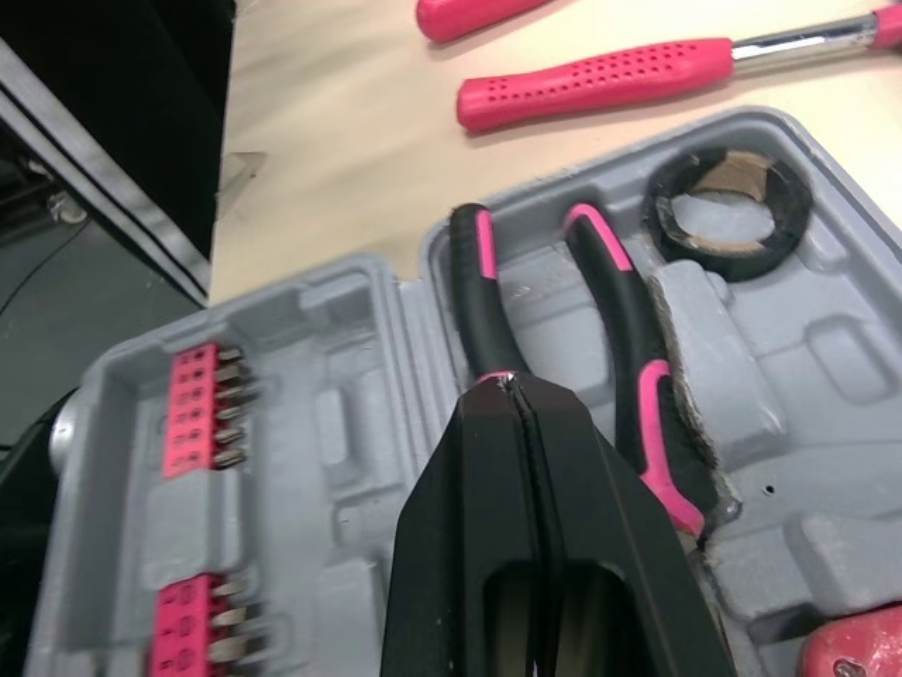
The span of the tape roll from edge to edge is 4 centimetres.
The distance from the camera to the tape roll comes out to 17 centimetres.
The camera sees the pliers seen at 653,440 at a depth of 13 centimetres.
